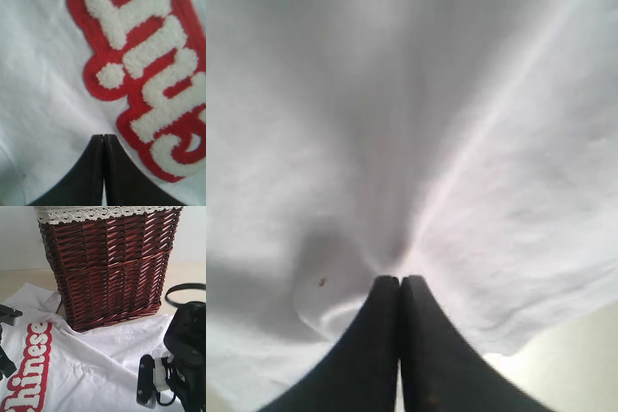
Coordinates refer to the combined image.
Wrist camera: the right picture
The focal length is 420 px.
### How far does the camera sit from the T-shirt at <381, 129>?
roughly 4.5 inches

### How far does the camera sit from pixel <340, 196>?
roughly 5.1 inches

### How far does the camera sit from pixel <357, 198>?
roughly 5.1 inches

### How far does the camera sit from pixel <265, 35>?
roughly 3.8 inches

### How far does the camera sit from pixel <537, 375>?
roughly 8.4 inches

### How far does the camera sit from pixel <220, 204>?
roughly 4.9 inches

